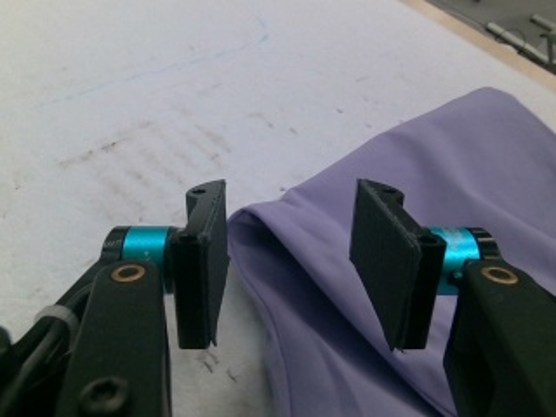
Relative to the camera, is the point at <28, 26> nearer than the point at <136, 252>? True or false?
false
What's the range from the camera to the point at <230, 398>?
114 millimeters
Compare the point at <164, 181> with the point at <421, 214>: which one is closer to the camera?
the point at <164, 181>
Depth estimate for the point at <353, 311>, please.
127 millimeters
How far away from the viewer does the point at <249, 397> sit?
116 millimeters
What's the as-the-crow-flies distance from the point at <353, 311> to the point at <249, 397>?
43 millimeters
Based on this photo, what's the distance between the point at <136, 252> and the point at <230, 398>?
62 millimeters
